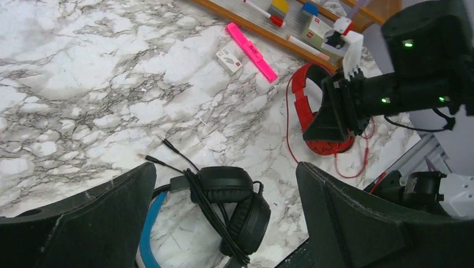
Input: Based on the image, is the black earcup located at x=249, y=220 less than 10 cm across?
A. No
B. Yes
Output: B
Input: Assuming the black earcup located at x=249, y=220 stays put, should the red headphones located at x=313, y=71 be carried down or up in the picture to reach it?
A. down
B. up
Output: A
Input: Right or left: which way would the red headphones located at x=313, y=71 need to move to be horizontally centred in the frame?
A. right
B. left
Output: B
